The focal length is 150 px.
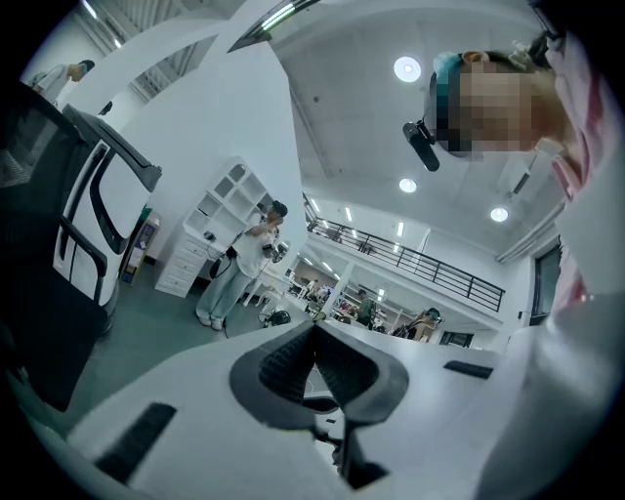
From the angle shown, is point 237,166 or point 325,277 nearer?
point 237,166

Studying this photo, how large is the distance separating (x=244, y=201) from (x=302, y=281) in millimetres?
5335

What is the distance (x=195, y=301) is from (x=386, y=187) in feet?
22.086

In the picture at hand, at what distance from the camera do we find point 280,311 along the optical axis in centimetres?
227.4

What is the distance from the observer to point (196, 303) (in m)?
1.489

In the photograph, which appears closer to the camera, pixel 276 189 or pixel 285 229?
pixel 276 189

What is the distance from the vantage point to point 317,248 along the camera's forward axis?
18.614 ft

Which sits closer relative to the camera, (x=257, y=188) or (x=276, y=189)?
(x=257, y=188)

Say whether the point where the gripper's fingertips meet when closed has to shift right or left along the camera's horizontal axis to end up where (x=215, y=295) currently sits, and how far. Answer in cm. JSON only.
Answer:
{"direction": "left", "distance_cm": 102.6}

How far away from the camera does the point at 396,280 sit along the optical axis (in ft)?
13.244

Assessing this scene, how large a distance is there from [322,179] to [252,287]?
6262 millimetres

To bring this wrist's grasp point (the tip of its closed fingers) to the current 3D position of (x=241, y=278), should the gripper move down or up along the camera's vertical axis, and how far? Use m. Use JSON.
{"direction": "down", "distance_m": 0.278}

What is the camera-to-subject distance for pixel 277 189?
2.573 meters

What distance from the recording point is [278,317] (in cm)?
217.5

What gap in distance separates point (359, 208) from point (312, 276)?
384.4 centimetres

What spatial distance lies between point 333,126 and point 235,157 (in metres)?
4.872

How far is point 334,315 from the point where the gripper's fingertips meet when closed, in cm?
515.6

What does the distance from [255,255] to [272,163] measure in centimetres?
170.7

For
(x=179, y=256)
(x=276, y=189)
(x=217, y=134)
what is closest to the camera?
(x=179, y=256)

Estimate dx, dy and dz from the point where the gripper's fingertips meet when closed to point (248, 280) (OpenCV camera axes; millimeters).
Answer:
(-723, 313, 1454)

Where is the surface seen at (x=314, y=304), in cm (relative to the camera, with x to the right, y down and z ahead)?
(11.1, 207.0, 523.3)

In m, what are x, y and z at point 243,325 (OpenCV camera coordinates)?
(-0.945, 1.075, 1.795)

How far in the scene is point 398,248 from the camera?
503.6 cm

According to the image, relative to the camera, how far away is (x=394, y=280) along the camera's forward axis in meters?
4.088

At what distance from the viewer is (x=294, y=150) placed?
2.501 m

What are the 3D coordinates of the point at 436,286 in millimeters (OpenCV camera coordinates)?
(3564, 1103, 3418)

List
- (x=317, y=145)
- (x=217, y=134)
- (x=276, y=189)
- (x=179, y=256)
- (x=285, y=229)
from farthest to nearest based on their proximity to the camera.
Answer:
(x=317, y=145)
(x=285, y=229)
(x=276, y=189)
(x=217, y=134)
(x=179, y=256)
